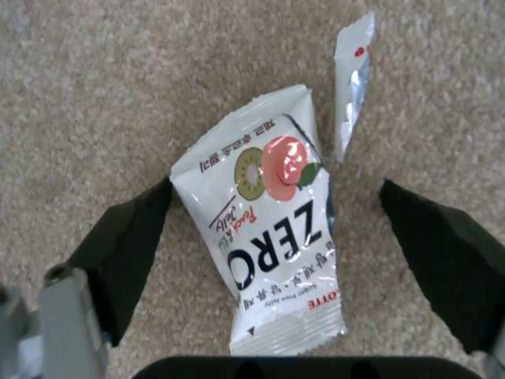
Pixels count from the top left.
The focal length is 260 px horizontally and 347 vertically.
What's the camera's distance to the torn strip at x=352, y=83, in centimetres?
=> 10.7 cm or so.
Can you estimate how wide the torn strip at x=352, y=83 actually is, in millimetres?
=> 13 mm or so.
